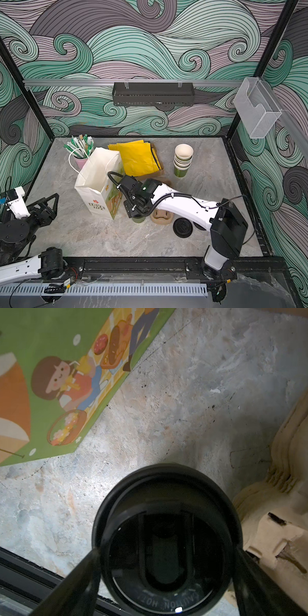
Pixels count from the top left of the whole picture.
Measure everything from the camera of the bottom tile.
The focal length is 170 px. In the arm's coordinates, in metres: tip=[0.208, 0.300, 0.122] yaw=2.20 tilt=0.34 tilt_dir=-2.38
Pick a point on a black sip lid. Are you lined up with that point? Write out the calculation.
Black sip lid: at (165, 537)
Spot straight below the gripper: (163, 558)
Gap right in the image ≈ 0.002 m
Gap up in the image ≈ 0.016 m
Image right, in the arm's axes = (cos(yaw), sin(yaw)) = (cos(2.20), sin(2.20)) = (-0.589, 0.808)
Image up, in the arm's axes = (-sin(yaw), cos(yaw)) = (-0.808, -0.589)
Move = gap right × image right + gap up × image up = 0.002 × (-0.589, 0.808) + 0.016 × (-0.808, -0.589) = (-0.014, -0.008) m
Target = tip + move = (0.208, 0.300) + (-0.014, -0.008) = (0.194, 0.292) m
Length of the move = √((-0.014)² + (-0.008)²) = 0.016 m
Lined up (within 0.02 m)? 0.016 < 0.02, so yes
